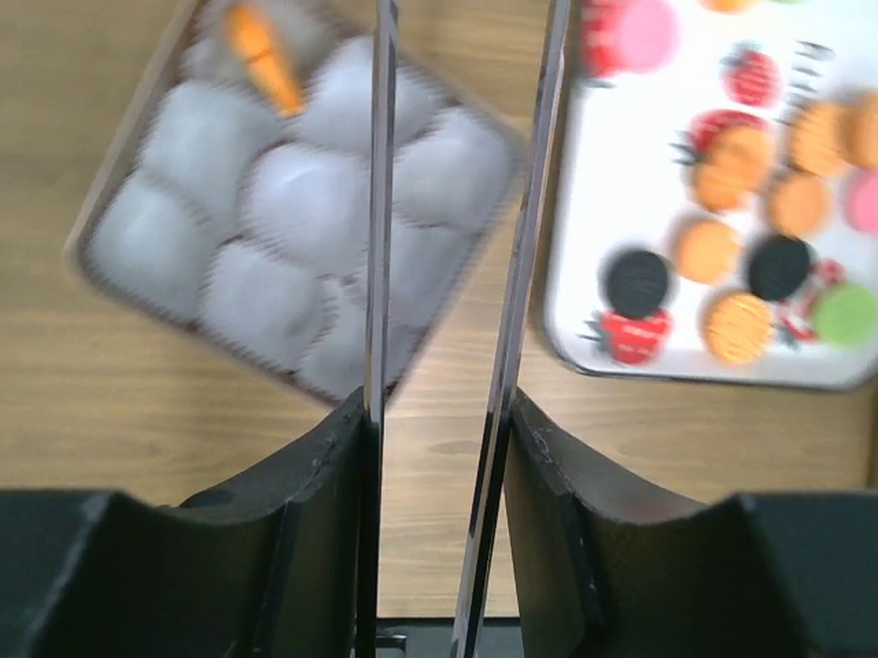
Closer to the gripper's fingertips: the black cookie at [638, 280] or the orange cookie at [738, 329]? Answer in JSON. Answer: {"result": "black cookie"}
Keeping the gripper fixed, which way in the image must the tray at [626, 158] be moved to line up with it: left or right? Answer in JSON. Answer: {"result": "left"}
If the camera-carrying gripper advances 5.6 inches, do the fingertips travel past the point even with the tray at [626, 158]? Answer in JSON. Answer: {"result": false}
I need the image direction: is the black cookie at [638, 280] up or down from the tray at [626, 158] in this shot? Answer in JSON. Answer: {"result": "down"}
